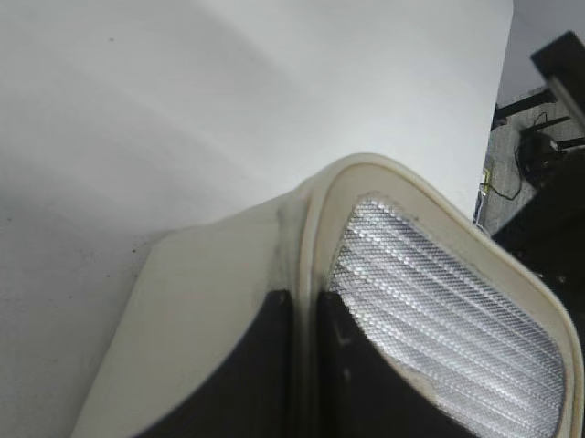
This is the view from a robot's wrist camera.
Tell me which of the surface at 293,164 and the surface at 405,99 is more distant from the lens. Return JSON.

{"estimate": "surface at 405,99"}

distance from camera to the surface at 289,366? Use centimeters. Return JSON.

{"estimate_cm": 9.6}

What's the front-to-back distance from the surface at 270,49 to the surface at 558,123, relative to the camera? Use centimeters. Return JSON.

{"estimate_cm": 191.9}

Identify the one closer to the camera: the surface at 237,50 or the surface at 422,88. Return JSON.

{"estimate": "surface at 237,50"}

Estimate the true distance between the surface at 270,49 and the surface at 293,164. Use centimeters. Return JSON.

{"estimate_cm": 8.2}

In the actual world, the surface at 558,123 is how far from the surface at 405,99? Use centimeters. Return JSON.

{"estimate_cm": 222.8}

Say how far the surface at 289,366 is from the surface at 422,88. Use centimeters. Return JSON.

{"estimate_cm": 35.2}

